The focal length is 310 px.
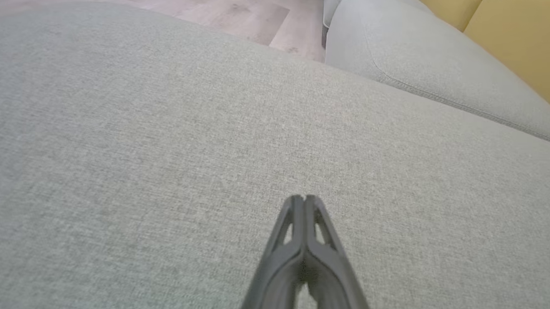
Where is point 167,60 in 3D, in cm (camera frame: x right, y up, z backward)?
(-9.0, 7.9, -27.3)

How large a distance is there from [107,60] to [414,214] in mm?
250

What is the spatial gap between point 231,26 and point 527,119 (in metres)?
1.349

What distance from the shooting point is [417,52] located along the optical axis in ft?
2.161

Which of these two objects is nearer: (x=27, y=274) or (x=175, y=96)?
(x=27, y=274)

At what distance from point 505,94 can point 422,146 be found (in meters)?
0.536

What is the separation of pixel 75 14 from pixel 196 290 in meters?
0.314

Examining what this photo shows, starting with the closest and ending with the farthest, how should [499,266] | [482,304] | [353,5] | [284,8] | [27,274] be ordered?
[27,274] → [482,304] → [499,266] → [353,5] → [284,8]

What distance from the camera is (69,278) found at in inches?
4.54

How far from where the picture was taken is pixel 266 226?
0.503ft

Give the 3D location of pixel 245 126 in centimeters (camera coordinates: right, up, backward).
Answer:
(-2.0, 1.9, -21.6)

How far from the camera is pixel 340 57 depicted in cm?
87.1

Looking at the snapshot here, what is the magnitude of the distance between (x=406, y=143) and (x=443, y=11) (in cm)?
185.1

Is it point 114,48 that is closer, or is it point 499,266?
point 499,266

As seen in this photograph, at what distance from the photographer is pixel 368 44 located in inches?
28.17

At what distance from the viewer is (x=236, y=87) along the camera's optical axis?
259mm

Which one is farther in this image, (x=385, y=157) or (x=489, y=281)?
(x=385, y=157)

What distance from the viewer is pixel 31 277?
4.43 inches

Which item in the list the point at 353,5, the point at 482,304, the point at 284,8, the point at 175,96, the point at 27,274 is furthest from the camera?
the point at 284,8

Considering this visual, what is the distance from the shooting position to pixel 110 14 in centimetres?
33.7

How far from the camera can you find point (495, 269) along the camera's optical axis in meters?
0.164

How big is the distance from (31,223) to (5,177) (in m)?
0.032

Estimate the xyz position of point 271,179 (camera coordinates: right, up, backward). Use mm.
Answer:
(-2, -15, -180)
